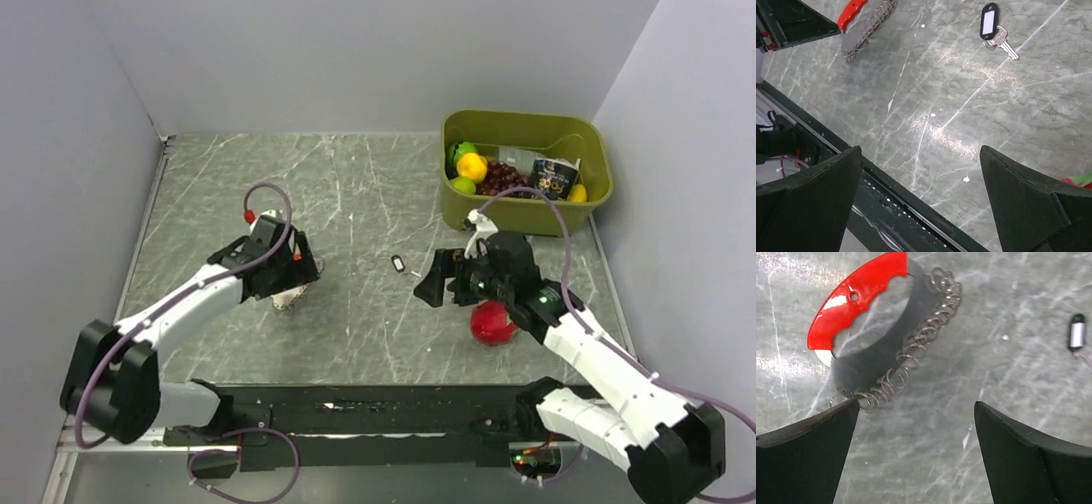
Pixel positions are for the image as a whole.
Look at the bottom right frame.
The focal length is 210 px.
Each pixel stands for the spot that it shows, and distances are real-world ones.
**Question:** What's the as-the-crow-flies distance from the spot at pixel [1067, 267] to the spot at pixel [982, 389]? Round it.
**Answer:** 17 cm

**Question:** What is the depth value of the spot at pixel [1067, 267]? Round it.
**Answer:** 23 cm

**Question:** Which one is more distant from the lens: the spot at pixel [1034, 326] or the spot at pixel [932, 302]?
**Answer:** the spot at pixel [1034, 326]

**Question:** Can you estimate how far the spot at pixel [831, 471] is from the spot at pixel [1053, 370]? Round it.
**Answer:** 29 cm

